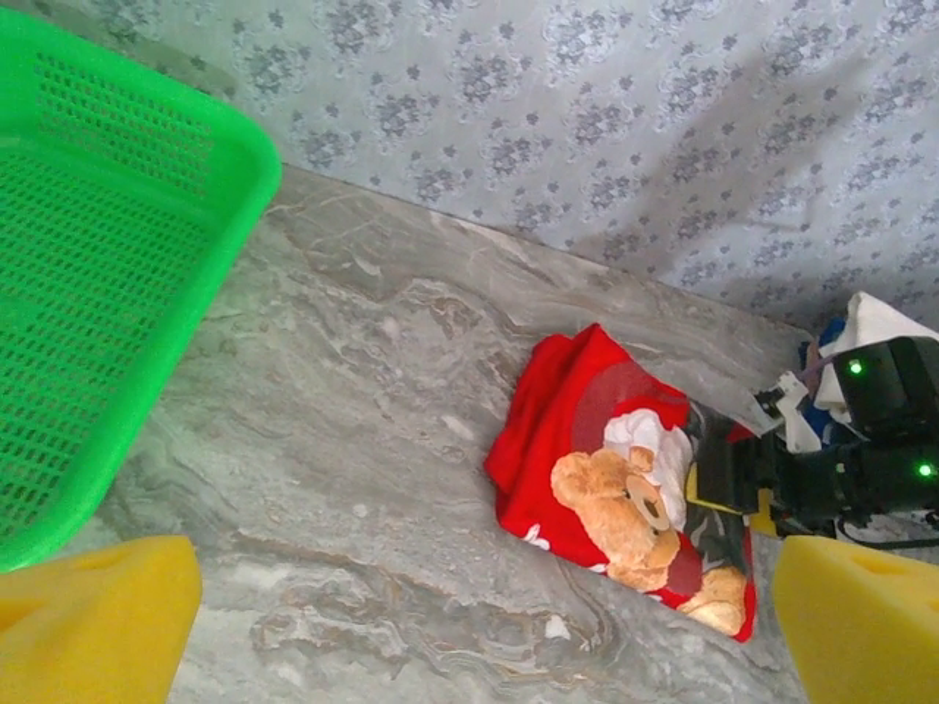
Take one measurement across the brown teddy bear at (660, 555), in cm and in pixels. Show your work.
True span ≈ 18.5 cm
Endpoints: (584, 453), (714, 627)
Span in pixels = sqrt((714 - 584)^2 + (627 - 453)^2) = 217 px
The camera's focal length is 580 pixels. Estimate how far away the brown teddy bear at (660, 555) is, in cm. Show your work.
Depth = focal length * true span / span in pixels = 580 * 18.5 / 217 = 49.4 cm
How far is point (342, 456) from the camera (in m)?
0.45
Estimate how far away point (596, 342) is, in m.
0.55
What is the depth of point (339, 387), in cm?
47.9
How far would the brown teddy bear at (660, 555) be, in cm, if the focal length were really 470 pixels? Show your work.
Depth = focal length * true span / span in pixels = 470 * 18.5 / 217 = 40.1 cm
